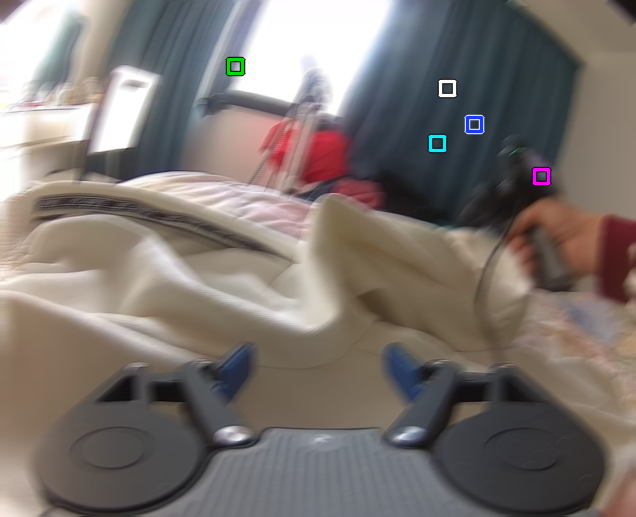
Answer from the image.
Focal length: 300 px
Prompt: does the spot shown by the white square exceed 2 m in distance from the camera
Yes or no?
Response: no

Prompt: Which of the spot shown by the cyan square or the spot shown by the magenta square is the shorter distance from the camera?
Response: spot shown by the magenta square

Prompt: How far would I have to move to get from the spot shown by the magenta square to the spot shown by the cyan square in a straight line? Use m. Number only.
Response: 1.53

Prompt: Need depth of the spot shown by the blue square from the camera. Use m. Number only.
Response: 1.50

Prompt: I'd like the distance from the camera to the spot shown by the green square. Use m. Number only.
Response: 1.42

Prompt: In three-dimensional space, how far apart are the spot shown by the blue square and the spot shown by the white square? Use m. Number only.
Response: 0.29

